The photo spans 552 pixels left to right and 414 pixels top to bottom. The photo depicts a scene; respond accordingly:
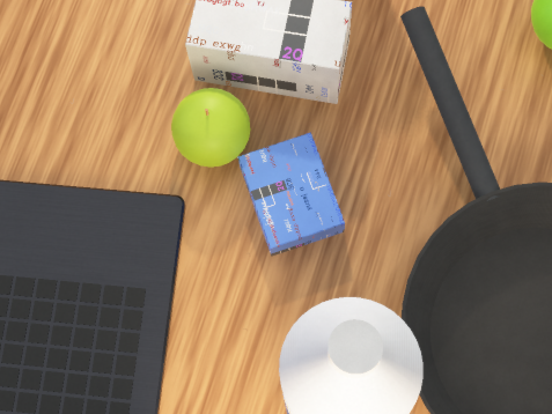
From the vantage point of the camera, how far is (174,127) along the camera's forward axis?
926mm

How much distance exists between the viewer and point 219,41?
2.995ft

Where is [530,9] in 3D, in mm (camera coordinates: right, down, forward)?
(231, -179, 996)

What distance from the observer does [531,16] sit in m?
0.960

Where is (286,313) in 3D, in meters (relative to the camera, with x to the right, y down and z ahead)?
(0.009, 0.089, 0.924)

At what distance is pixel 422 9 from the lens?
0.920 meters

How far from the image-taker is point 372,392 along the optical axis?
632mm

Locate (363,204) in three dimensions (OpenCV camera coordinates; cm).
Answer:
(7.6, -0.3, 94.9)

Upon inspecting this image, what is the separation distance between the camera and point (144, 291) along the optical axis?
920mm

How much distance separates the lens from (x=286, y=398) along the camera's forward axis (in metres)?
0.672

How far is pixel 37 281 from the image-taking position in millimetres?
926

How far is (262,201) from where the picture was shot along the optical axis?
923 mm
